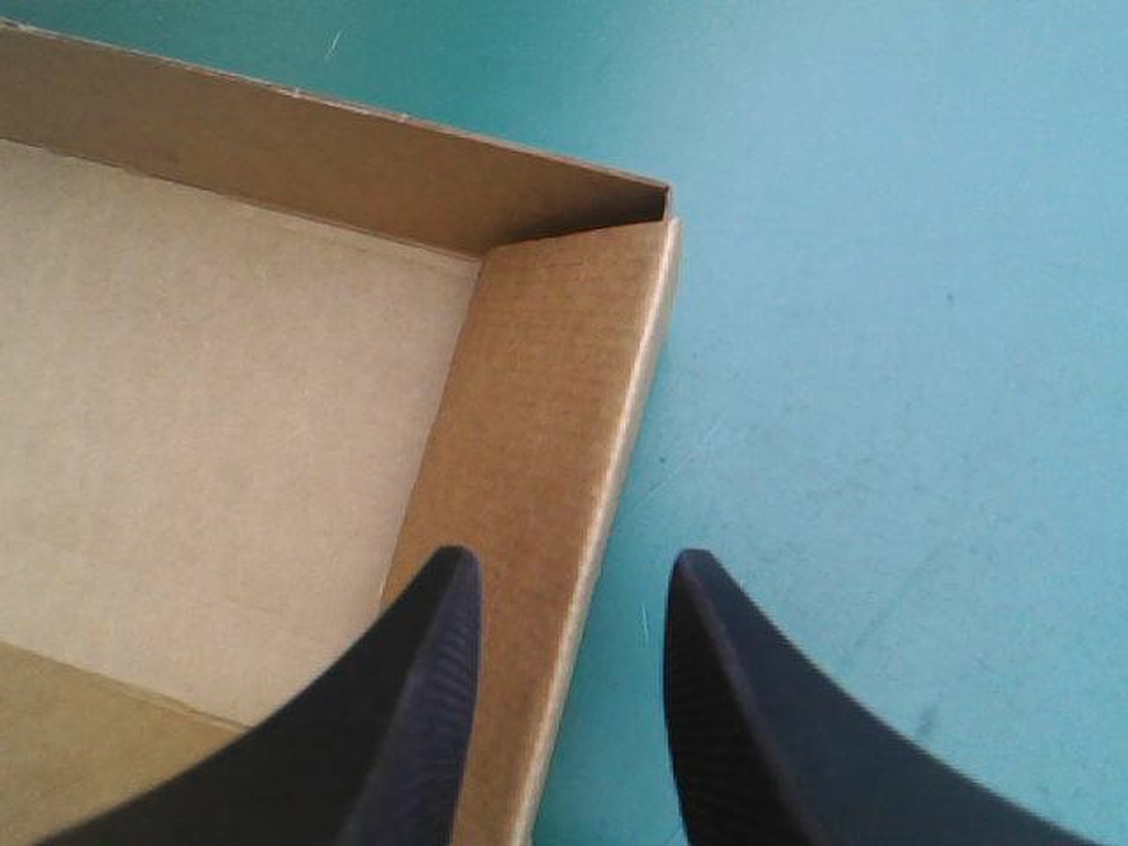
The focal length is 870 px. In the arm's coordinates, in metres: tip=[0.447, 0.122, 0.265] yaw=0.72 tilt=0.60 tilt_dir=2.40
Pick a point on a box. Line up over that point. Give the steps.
Box: at (323, 342)
Where the gripper would land: (588, 603)
Offset right in the image ≈ -0.101 m
Offset up in the image ≈ 0.087 m
Image right, in the arm's axes = (cos(yaw), sin(yaw)) = (cos(0.72), sin(0.72)) = (0.752, 0.659)
Image up, in the arm's axes = (-sin(yaw), cos(yaw)) = (-0.659, 0.752)
Move = offset right × image right + offset up × image up = -0.101 × (0.752, 0.659) + 0.087 × (-0.659, 0.752) = (-0.133, -0.001) m
Target = tip + move = (0.447, 0.122) + (-0.133, -0.001) = (0.314, 0.121) m
Distance to move = √((-0.133)² + (-0.001)²) = 0.133 m
Lined up before moving (within 0.02 m)? 0.133 ≥ 0.02, so no
